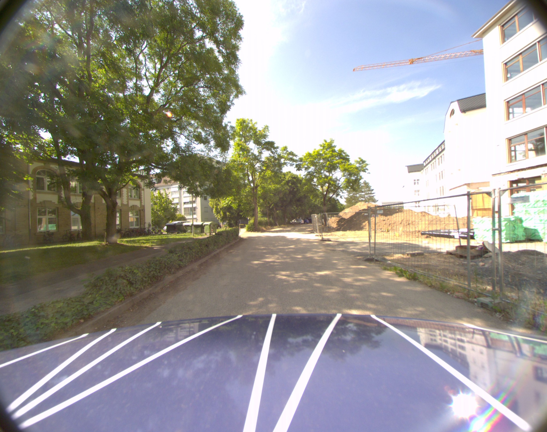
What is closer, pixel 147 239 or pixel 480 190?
pixel 147 239

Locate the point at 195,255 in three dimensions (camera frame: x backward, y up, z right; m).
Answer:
(-6.84, -1.33, -2.82)

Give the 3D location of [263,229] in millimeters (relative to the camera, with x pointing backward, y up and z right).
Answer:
(-25859, -1518, -1553)

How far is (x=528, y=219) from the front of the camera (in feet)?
34.1

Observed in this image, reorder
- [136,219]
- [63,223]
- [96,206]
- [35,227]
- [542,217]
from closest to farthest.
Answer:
[542,217]
[35,227]
[63,223]
[96,206]
[136,219]

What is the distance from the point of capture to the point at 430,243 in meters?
11.3

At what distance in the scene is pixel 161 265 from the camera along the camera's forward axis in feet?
16.6

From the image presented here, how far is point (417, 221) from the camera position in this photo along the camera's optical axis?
58.0ft

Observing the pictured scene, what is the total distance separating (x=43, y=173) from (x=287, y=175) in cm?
3139

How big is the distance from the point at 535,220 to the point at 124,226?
111ft

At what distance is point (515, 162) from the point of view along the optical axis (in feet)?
59.9

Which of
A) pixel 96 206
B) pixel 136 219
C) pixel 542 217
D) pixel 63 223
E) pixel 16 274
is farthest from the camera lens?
pixel 136 219

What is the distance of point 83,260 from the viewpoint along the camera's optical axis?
7.98 meters

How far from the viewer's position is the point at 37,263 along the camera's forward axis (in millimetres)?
7214

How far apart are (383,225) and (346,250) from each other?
451 inches

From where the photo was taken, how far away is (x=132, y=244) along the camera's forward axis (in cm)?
1338

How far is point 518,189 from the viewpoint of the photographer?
60.2ft

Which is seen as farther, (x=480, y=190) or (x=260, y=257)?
(x=480, y=190)

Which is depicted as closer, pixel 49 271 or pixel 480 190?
pixel 49 271

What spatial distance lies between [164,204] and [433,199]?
72274 mm

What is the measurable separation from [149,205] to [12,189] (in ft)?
46.9

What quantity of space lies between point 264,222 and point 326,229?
428 inches

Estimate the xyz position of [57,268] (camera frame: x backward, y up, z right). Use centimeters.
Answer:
(-645, -169, -728)
